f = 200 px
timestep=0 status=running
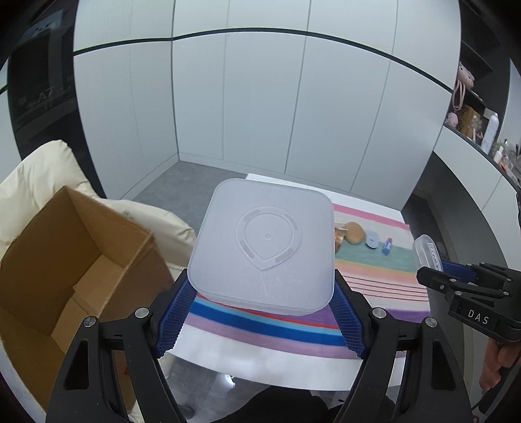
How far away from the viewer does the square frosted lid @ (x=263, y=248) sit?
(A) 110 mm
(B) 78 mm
A
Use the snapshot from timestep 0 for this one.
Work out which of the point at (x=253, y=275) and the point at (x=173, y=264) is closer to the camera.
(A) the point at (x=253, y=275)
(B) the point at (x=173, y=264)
A
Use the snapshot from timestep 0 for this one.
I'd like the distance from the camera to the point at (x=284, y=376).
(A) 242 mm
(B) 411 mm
A
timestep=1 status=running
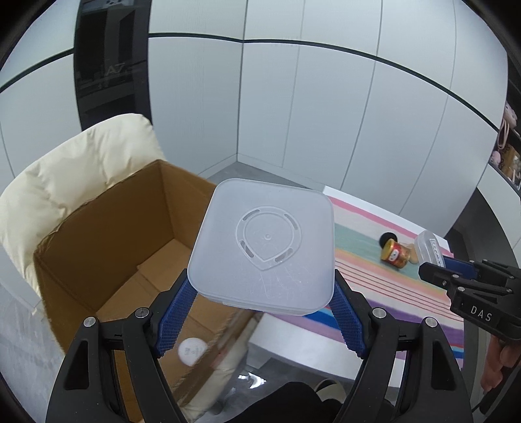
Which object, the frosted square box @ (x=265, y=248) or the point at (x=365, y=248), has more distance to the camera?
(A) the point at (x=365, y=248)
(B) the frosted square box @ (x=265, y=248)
A
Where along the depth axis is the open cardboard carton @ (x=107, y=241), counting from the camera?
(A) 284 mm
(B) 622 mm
A
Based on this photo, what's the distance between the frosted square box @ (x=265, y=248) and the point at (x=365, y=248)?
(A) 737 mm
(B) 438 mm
B
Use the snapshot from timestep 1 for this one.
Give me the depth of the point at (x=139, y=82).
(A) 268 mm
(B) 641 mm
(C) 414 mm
B
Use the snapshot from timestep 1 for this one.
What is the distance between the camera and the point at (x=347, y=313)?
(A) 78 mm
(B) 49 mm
A
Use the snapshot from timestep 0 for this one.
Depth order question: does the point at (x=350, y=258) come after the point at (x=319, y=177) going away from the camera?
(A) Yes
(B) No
B
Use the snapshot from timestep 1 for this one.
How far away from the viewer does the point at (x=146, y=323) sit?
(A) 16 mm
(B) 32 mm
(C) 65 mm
C
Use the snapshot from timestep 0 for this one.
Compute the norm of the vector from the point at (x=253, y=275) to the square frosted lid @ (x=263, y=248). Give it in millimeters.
17 mm
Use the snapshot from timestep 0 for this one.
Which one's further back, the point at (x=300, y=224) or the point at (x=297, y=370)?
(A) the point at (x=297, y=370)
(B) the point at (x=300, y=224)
A
